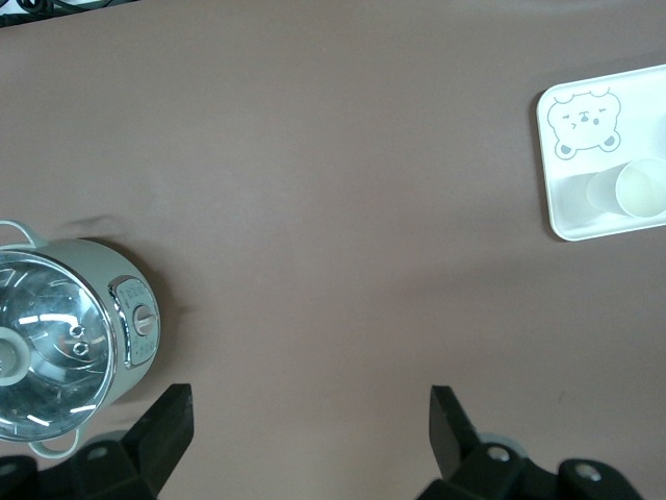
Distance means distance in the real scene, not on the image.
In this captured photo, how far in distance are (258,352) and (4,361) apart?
30.6 cm

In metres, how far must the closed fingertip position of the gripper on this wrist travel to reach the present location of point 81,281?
0.43

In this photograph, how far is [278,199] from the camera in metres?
0.59

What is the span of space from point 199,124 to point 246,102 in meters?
0.08

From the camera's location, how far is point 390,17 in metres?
0.56

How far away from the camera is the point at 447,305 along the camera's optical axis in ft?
1.99

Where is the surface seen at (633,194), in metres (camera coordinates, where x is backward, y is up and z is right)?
(-0.500, 0.075, 0.371)

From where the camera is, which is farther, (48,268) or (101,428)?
(101,428)

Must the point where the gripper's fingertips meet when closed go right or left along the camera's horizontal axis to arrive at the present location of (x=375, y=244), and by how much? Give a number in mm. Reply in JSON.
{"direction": "right", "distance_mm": 68}

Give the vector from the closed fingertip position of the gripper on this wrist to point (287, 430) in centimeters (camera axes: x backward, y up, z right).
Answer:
(-46.8, -21.5, -6.6)

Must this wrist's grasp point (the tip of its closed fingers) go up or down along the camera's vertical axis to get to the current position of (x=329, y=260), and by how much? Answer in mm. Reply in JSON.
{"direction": "up", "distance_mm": 53}

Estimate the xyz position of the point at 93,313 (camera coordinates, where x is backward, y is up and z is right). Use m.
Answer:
(-0.540, -0.079, -0.328)

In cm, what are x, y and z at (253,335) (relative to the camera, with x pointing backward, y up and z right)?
(-61.8, -12.4, -12.7)

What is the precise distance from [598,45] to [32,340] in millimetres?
883

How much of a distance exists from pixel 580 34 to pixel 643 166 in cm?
21.1

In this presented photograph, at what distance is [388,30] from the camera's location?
22.28 inches

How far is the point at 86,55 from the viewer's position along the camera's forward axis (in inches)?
22.79

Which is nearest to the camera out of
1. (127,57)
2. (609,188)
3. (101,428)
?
(609,188)

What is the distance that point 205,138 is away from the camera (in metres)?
0.59

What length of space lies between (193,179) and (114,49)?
21.5 cm

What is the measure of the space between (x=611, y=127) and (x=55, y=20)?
2.656ft

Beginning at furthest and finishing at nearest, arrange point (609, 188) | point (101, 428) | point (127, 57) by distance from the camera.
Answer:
point (101, 428) → point (127, 57) → point (609, 188)

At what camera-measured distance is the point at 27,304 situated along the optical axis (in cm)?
54.4

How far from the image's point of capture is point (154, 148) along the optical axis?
1.938 ft

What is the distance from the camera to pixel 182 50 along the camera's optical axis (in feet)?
1.89

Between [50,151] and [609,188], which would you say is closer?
[609,188]

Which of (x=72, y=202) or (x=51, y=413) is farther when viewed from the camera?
(x=72, y=202)
